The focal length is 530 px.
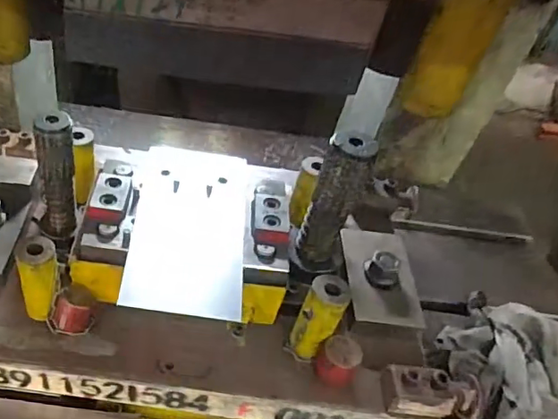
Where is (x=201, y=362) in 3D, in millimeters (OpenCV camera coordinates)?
(-83, 165, 553)

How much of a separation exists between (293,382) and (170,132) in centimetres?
102.9

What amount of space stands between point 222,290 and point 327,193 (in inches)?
5.79

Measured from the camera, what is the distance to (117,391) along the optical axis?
0.529 meters

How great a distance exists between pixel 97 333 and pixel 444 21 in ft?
1.362

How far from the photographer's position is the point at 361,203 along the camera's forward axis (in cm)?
79.2

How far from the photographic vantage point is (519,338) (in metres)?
0.800

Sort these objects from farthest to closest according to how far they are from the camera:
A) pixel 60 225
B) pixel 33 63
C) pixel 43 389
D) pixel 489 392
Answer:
pixel 33 63 > pixel 489 392 > pixel 60 225 > pixel 43 389

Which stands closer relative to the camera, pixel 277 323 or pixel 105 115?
pixel 277 323

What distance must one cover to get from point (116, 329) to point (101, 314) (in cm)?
2.4

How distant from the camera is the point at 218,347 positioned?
565 mm

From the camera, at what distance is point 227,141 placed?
147.4 cm

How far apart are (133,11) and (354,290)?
409 mm

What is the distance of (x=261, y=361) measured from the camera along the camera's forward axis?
57.6 centimetres

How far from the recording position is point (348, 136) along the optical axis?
1.839ft

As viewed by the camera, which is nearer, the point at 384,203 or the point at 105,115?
the point at 384,203

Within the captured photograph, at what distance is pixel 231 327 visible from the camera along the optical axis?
0.591m

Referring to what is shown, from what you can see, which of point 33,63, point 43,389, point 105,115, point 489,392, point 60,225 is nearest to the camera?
point 43,389

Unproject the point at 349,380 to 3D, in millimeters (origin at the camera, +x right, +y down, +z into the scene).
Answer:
(72, 183, 569)

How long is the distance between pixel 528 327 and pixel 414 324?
0.892 feet

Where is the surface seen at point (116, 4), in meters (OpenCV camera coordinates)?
(-0.115, -0.142, 0.381)

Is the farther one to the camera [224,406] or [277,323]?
[277,323]

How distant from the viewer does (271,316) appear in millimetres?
594
